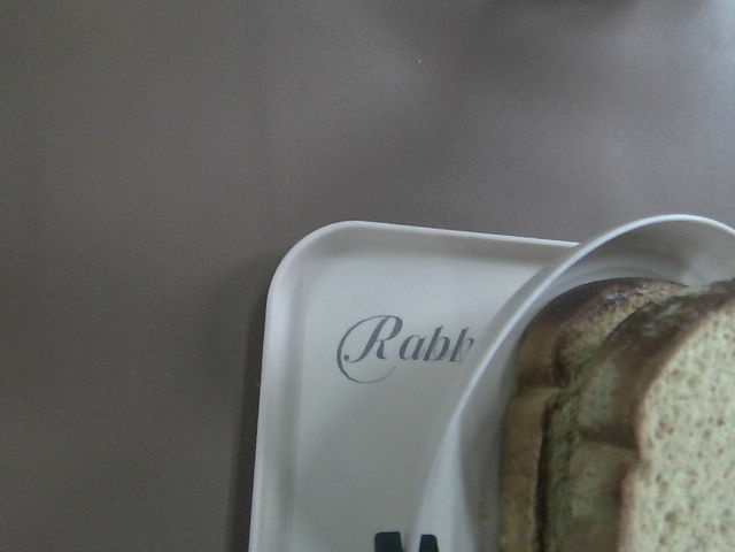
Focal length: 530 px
(1) How far back from the lens is the spot at <651, 94>? Measure in metres. Answer in JSON.
Solution: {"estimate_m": 0.257}
(2) How far back from the lens is the spot at <278, 370>? Measure in metres. Answer in JSON.
Solution: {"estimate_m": 0.199}
(3) How far back from the lens is the spot at <324, 422>? Measure in metres. Answer in JSON.
Solution: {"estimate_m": 0.203}
(4) How far back from the lens is the spot at <365, 512>? Measure in metres. Answer in JSON.
Solution: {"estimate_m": 0.203}
(5) How far back from the lens is the spot at <608, 529>? Measure in metres. Answer in JSON.
Solution: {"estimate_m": 0.127}
